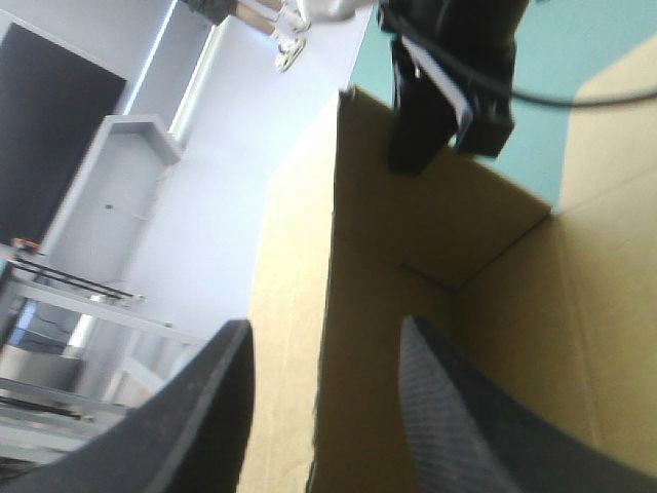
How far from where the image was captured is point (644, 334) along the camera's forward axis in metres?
0.282

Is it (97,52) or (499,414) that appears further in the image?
(97,52)

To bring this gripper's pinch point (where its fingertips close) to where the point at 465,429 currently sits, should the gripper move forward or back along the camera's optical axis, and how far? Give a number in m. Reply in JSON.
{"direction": "back", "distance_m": 0.047}

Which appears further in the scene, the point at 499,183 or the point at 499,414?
the point at 499,183

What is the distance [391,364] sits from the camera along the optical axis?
1.159 ft

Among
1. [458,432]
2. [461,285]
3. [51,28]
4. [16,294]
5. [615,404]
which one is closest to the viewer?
[458,432]

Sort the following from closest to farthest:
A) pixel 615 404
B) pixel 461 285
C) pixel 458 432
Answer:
pixel 458 432 → pixel 615 404 → pixel 461 285

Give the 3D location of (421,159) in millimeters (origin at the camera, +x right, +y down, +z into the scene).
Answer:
(57, -36, 300)

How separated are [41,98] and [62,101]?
11.6 centimetres

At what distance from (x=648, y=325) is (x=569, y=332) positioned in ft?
0.149

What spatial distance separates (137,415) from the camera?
77 mm

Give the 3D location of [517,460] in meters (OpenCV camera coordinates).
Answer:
(0.024, 0.030, 0.065)

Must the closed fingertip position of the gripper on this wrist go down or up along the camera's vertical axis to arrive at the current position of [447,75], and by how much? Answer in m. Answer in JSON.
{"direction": "up", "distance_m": 0.098}

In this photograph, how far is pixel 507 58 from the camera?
0.248 m

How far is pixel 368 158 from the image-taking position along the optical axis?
1.009ft

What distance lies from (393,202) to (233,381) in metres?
0.255

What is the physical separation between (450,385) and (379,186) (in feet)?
0.810

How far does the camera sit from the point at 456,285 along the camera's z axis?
1.349ft

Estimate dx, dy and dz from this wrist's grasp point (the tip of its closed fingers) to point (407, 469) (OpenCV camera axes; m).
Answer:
(0.050, 0.126, 0.203)

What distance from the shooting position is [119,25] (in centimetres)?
330.8

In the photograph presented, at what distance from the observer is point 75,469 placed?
0.063 metres

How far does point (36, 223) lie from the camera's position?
3453 millimetres

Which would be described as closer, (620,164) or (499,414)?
(499,414)

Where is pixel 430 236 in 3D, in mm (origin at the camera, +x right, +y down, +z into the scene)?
(77, 11, 369)

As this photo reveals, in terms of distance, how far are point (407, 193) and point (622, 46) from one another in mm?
197

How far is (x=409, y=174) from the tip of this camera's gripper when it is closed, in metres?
0.205

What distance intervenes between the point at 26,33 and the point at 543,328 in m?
3.646
